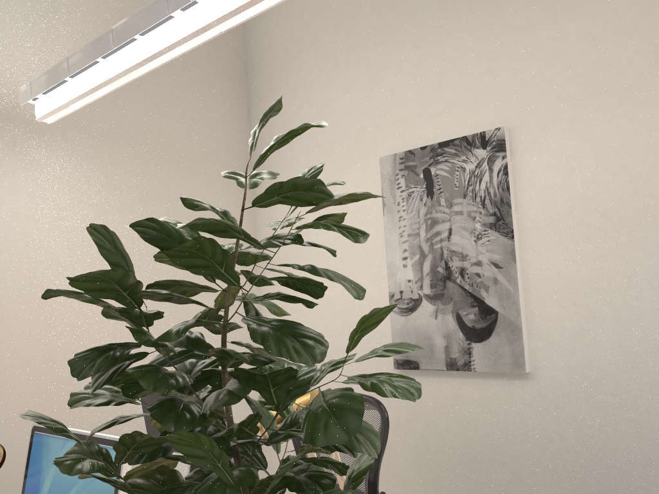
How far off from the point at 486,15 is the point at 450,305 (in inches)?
58.6

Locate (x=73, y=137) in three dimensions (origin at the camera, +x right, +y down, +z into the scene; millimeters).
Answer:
(-1331, -612, 2962)

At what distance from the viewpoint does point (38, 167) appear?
9.21ft

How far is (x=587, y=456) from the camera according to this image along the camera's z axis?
2.53 meters

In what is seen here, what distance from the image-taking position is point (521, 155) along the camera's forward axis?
9.04 feet

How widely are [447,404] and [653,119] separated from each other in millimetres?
1642

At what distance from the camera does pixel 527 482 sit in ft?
8.82

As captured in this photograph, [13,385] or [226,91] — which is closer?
[13,385]

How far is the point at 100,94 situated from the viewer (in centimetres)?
226

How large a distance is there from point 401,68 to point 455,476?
221 centimetres

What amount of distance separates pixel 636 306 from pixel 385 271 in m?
1.28

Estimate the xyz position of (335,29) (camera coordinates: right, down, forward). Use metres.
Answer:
(0.04, -1.39, 3.52)

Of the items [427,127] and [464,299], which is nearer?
[464,299]

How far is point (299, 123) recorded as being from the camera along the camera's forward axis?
145 inches

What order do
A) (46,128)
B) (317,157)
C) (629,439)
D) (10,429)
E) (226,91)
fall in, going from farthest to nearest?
(226,91), (317,157), (46,128), (10,429), (629,439)

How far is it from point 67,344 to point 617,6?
9.86 feet

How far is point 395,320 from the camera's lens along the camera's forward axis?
3.12 metres

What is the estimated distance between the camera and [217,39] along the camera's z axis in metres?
3.82

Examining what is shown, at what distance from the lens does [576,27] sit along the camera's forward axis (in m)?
2.61

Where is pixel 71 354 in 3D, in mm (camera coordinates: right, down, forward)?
(-1284, 489, 2837)

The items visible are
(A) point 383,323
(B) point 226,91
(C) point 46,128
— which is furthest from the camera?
(B) point 226,91

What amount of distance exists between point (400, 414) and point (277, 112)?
8.39 ft
